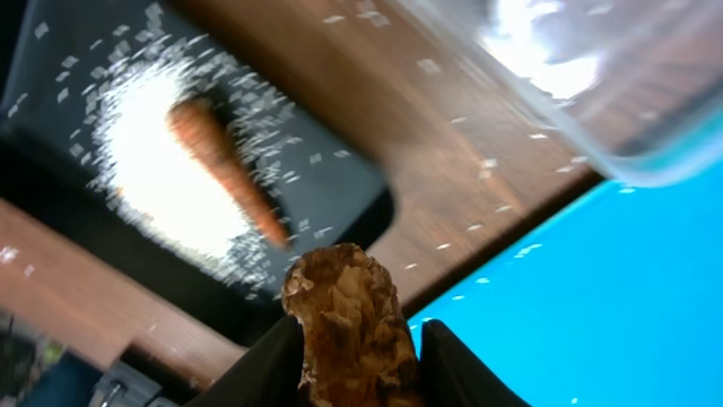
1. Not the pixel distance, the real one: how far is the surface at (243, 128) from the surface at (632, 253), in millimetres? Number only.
282
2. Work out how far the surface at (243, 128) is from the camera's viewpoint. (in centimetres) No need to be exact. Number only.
25
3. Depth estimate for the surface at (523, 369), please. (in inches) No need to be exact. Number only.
12
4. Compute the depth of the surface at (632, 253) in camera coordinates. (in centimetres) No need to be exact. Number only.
25
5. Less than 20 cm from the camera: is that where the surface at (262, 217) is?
No
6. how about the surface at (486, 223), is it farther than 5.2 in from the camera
Yes
